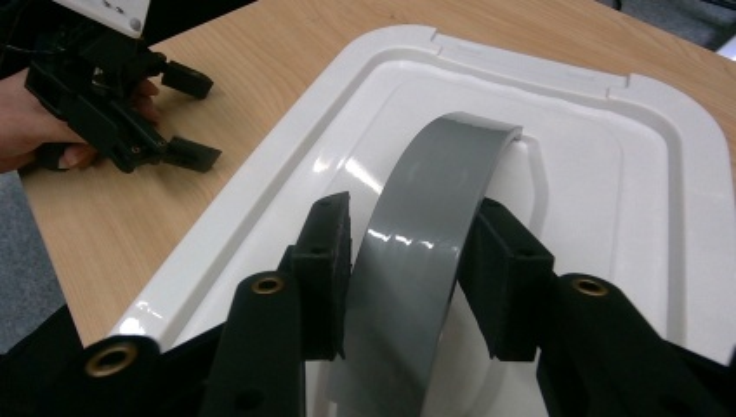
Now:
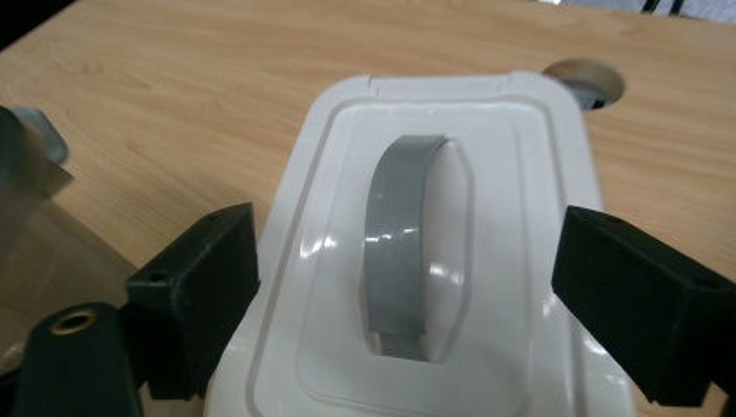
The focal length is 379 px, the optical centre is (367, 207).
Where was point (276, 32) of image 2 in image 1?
[564, 42]
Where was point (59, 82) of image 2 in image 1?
[371, 20]
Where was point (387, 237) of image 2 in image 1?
moved
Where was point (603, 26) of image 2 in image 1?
out of view
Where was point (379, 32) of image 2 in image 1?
[659, 74]
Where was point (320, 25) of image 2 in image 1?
[604, 50]
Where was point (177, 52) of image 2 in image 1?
[474, 30]
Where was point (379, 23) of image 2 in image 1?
[659, 66]
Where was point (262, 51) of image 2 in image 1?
[553, 55]
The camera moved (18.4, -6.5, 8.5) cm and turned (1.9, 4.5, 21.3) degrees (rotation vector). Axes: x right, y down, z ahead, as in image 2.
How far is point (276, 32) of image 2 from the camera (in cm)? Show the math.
In image 1: (564, 42)
Lens distortion: small
Without the rotation = (564, 42) rotated by (-1.9, -4.5, -21.3) degrees = (459, 9)
Shift in x = 459 − 276 = 183 px
Pixels from centre = 459 − 367 = 92 px
Depth = (focal length × move right − pixels from centre × move ahead) ÷ shift = (379 × 18.4 − 92 × 8.5) ÷ 183 = (6973.6 − 782) ÷ 183 = 6191.6 ÷ 183 = 33.8 cm
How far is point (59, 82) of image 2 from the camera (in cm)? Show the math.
In image 1: (371, 20)
Lens distortion: small
Without the rotation = (371, 20) rotated by (-1.9, -4.5, -21.3) degrees = (276, 50)
Shift in x = 276 − 59 = 217 px
Pixels from centre = 276 − 367 = -91 px
Depth = (focal length × move right − pixels from centre × move ahead) ÷ shift = (379 × 18.4 − (-91) × 8.5) ÷ 217 = (6973.6 − (-773.5)) ÷ 217 = 7747.1 ÷ 217 = 35.7 cm
